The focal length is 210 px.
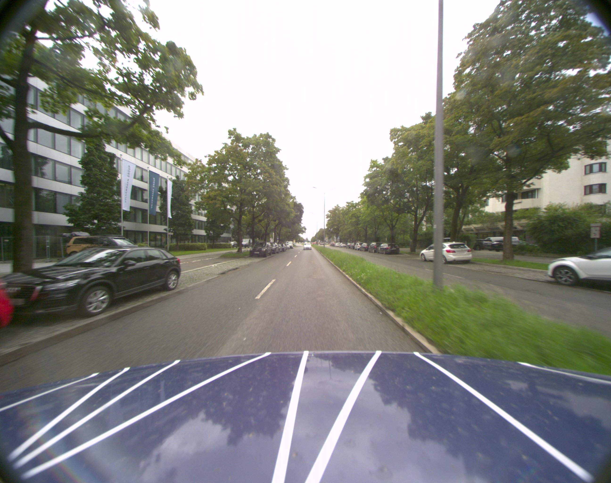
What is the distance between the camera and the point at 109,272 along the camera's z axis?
5.28 m

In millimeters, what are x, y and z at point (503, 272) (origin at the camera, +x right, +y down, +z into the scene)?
(10625, 1551, 11570)

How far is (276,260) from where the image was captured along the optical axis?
20387 mm

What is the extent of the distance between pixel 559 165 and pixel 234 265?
24.7 metres

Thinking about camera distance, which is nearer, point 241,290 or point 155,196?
point 241,290

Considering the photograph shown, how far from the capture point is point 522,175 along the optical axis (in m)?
11.9

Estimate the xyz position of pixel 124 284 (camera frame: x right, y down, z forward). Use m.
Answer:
(-4.69, 1.03, 5.52)

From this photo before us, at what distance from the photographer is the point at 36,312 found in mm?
3998

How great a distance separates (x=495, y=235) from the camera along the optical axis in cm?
3397

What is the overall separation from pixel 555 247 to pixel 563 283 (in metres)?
14.6

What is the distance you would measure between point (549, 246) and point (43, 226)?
4588 cm

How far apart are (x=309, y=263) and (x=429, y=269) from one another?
40.2 ft

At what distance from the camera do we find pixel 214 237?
4758cm

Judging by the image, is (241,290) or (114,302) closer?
(114,302)

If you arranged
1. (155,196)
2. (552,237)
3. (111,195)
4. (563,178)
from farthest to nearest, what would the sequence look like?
1. (563,178)
2. (155,196)
3. (111,195)
4. (552,237)

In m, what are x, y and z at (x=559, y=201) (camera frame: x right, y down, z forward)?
(35.82, -6.03, 30.34)

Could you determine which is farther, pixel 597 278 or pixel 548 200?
pixel 548 200

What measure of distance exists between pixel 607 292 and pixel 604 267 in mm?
1004

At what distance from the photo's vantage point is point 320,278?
9.52 meters

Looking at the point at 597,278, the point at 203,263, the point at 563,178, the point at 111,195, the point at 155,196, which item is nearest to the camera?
the point at 597,278

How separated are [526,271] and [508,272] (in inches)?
35.9

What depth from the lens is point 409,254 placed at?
84.2 feet

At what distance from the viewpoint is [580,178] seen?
3024 centimetres
